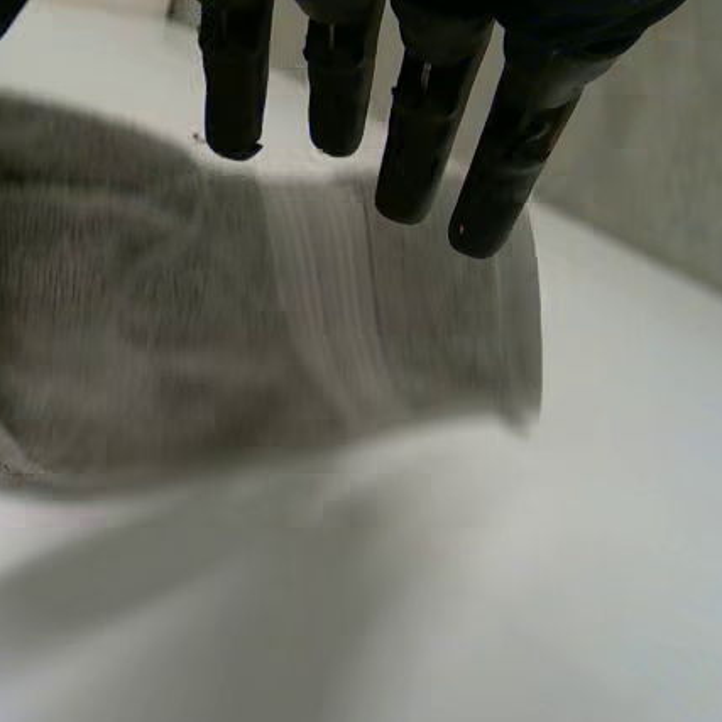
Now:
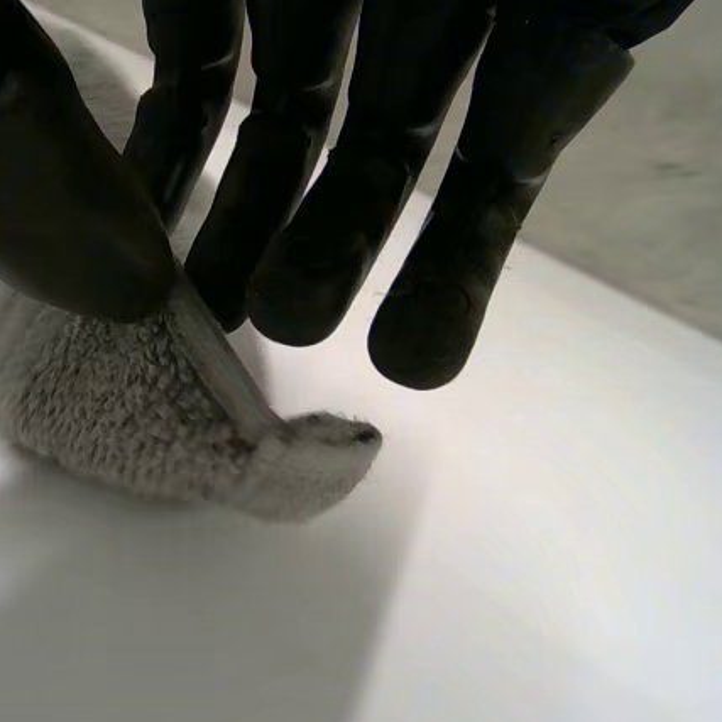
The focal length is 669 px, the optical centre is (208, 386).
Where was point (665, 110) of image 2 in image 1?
out of view
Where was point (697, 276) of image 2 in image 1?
out of view
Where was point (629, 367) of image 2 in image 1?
out of view
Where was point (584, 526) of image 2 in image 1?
out of view
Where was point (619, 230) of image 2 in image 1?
out of view
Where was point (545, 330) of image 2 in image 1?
out of view
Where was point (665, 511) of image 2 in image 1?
out of view
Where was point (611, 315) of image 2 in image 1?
out of view
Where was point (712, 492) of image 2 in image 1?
out of view
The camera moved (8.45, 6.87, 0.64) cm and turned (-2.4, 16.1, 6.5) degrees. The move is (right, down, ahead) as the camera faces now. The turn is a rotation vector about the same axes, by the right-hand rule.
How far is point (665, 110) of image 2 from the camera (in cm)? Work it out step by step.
Same point in image 1: out of view, so can't triangulate
Depth by eye ≈ 55.3 cm
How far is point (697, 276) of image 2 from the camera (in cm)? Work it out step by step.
Same point in image 1: out of view, so can't triangulate
Depth by eye ≈ 58.3 cm
